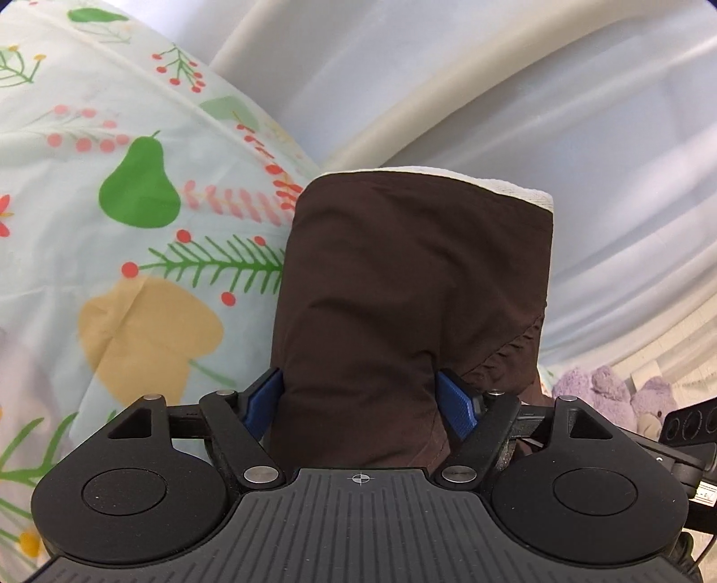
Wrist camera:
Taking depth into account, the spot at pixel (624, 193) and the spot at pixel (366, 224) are 53 centimeters apart.
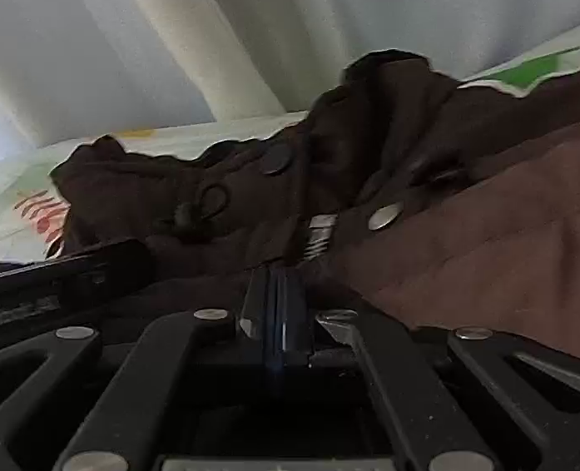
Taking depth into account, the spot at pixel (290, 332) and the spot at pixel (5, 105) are 49 centimeters apart.
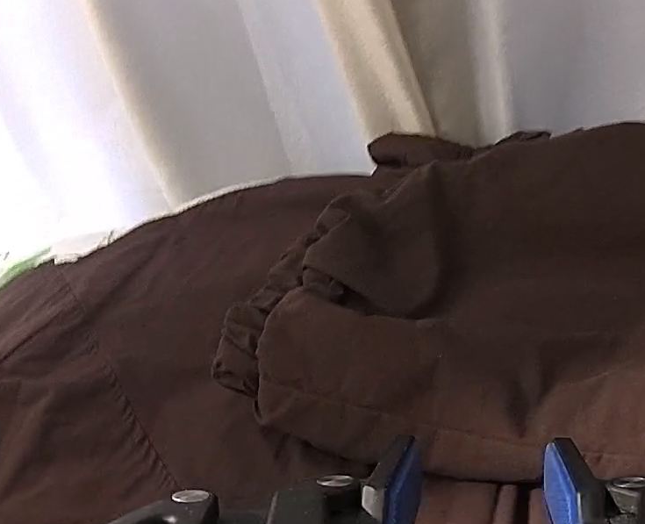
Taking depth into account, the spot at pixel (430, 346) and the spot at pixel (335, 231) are 9 centimeters apart.
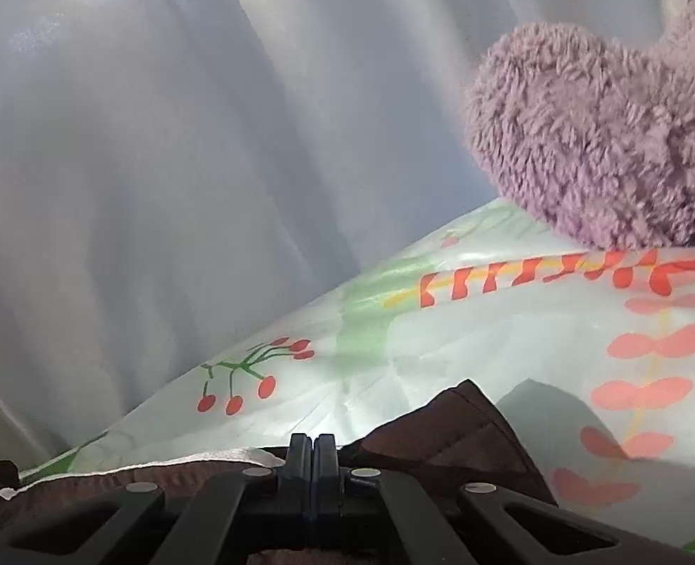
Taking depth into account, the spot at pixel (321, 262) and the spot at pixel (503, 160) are 23 centimeters apart.
